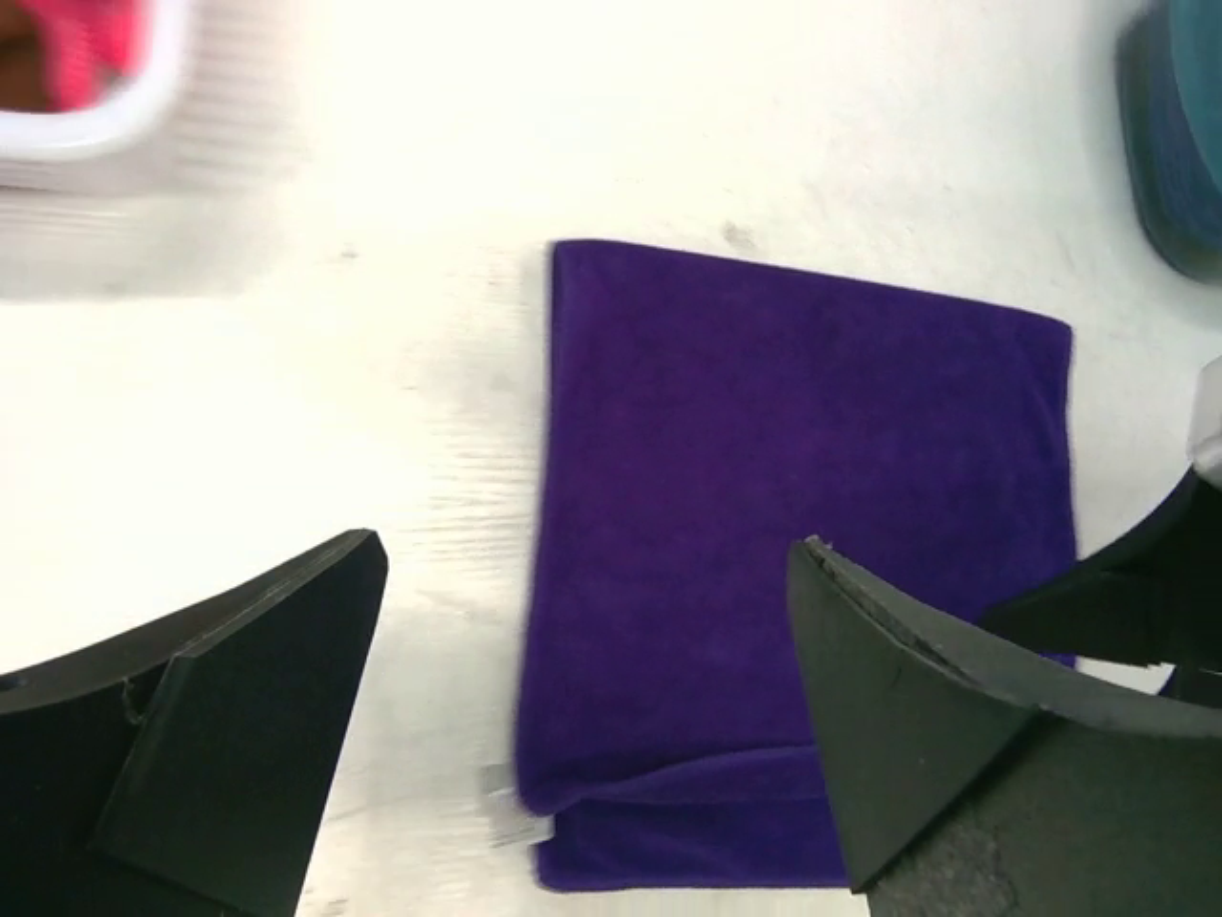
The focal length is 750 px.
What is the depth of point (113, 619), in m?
0.294
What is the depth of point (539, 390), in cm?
35.2
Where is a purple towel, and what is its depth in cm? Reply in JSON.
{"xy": [745, 409], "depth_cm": 37.0}
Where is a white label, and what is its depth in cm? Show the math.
Location: (516, 830)
Opposite edges: (504, 765), (525, 844)
Size in the image = sqrt((525 - 504)**2 + (844 - 765)**2) = 82 px
True size ~ 3.5 cm
Depth = focal length * true size / size in the image = 750 * 3.5 / 82 = 32.0 cm
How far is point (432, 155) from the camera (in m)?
0.357
